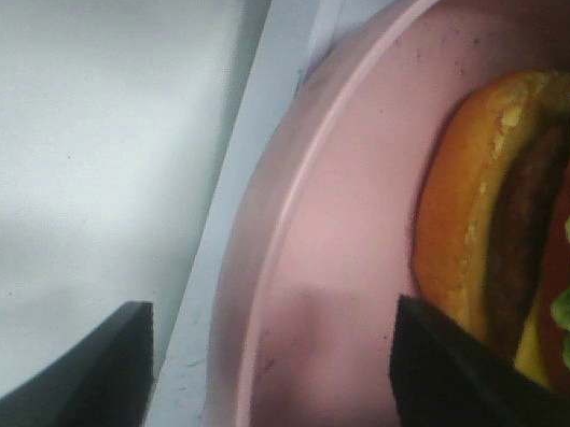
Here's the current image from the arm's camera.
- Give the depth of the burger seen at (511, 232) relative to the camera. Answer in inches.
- 7.6 inches
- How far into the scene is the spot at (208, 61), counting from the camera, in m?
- 0.194 meters
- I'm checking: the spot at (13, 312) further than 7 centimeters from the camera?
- yes
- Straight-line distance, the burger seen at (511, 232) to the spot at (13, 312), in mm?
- 167 millimeters
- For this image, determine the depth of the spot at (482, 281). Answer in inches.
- 7.8 inches
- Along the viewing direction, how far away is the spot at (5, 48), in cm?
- 15.4 centimeters
